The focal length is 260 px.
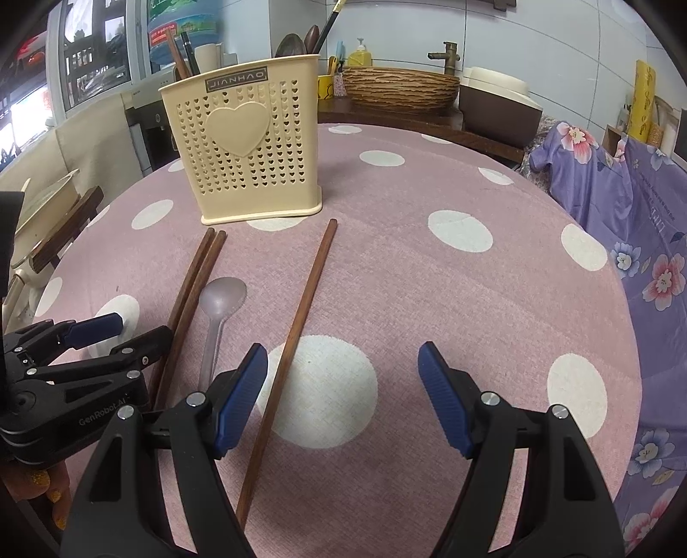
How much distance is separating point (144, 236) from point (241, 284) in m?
0.176

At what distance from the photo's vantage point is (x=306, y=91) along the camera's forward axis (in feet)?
0.551

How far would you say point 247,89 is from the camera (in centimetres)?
15.9

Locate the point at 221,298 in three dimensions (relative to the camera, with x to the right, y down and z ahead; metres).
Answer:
(-0.090, 0.015, 0.182)

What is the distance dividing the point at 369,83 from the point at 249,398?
778mm

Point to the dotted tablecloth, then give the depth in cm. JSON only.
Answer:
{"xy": [430, 279], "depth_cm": 19.4}

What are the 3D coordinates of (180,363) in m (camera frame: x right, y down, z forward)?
(-0.106, 0.056, 0.143)

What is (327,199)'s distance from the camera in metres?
0.277

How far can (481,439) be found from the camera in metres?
0.058

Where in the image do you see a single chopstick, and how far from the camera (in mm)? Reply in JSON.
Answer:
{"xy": [296, 331], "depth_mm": 161}

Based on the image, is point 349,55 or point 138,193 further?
point 349,55

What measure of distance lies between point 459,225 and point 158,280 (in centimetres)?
29.2

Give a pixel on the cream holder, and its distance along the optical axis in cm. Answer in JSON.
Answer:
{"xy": [253, 150], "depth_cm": 20.2}

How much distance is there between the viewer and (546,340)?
149 mm

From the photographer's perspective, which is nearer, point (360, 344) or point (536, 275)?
point (360, 344)

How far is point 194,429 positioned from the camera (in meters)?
0.058

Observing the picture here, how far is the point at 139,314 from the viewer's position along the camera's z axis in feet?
0.554

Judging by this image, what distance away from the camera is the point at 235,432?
7.1 cm

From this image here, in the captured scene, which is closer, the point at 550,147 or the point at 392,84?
the point at 550,147

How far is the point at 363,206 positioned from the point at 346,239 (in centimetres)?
6.0
